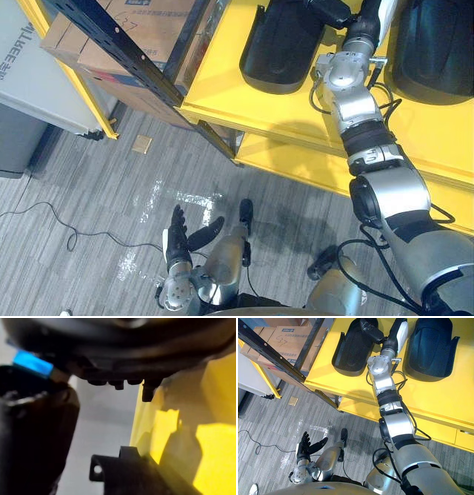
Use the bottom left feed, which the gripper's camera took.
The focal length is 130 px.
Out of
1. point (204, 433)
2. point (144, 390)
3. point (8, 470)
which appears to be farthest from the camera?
point (144, 390)

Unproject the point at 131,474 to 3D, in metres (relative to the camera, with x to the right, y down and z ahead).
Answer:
(0.008, 0.038, 0.072)

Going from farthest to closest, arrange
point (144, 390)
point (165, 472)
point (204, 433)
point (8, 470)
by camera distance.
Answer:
1. point (144, 390)
2. point (165, 472)
3. point (204, 433)
4. point (8, 470)

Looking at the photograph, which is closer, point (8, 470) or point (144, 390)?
point (8, 470)

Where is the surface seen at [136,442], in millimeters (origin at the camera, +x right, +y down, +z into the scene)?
(23, 45, 158)

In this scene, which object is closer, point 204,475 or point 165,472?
point 204,475

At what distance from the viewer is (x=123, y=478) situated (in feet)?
0.220

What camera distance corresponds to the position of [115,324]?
45 millimetres

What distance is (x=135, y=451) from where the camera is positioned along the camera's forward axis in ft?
0.370

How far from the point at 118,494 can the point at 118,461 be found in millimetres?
23

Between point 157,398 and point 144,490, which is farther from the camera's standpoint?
point 157,398

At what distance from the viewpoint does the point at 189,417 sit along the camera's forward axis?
2.88 inches

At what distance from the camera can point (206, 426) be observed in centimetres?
6.0

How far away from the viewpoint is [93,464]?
0.093 meters

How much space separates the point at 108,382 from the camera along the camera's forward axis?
0.360 ft

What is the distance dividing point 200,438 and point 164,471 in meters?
0.038

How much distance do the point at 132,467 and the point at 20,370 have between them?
0.251 feet

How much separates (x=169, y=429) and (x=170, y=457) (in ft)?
0.064

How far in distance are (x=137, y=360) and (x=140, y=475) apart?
63mm

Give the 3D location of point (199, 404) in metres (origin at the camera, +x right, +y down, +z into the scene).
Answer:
(0.043, -0.001, 0.067)

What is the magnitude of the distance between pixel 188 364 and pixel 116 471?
66 mm

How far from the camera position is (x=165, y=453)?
9.2 cm

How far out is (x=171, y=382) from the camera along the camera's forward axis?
102 millimetres
